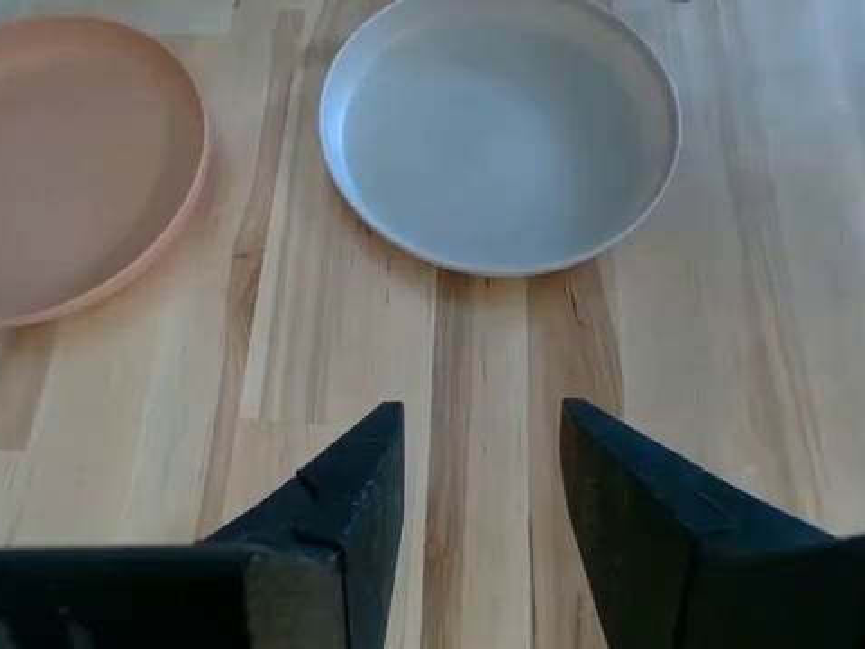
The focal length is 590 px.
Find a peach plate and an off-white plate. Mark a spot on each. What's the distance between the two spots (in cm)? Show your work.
Peach plate: pixel (15, 166), depth ~ 31.5 cm
Off-white plate: pixel (501, 132), depth ~ 32.1 cm
Difference across the image ~ 26.6 cm
Depth difference = 32.1 - 31.5 = 0.6 cm
Total distance = sqrt(difference across the image**2 + depth difference**2) = sqrt(26.6**2 + 0.6**2) = 26.6 cm
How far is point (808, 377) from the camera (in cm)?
27.1
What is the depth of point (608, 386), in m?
0.27
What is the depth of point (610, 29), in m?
0.34
